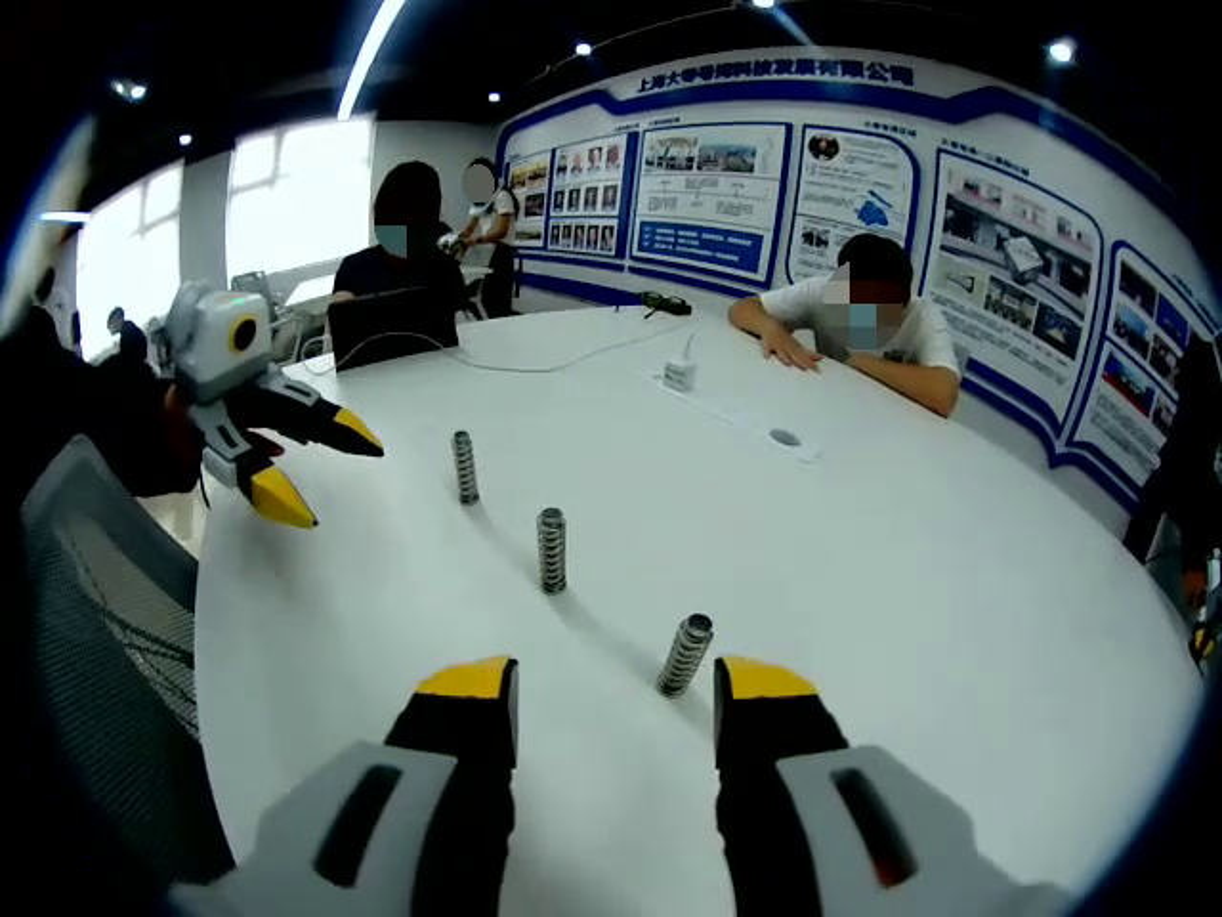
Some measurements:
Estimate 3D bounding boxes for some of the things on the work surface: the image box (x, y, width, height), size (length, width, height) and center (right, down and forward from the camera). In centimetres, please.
metal spring: [657, 613, 57, 84], [1.4, 0.9, 5.8], [3.2, 9.4, 16.6] cm
metal spring: [538, 508, 29, 86], [1.4, 0.9, 5.7], [-3.2, 5.5, 22.1] cm

